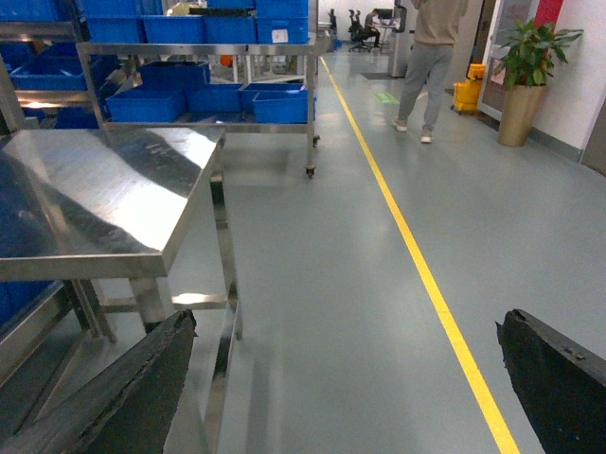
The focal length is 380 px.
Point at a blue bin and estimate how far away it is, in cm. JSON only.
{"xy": [222, 30], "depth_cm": 247.1}
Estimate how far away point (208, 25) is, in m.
2.455
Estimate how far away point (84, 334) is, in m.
1.342
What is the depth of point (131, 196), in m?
0.669
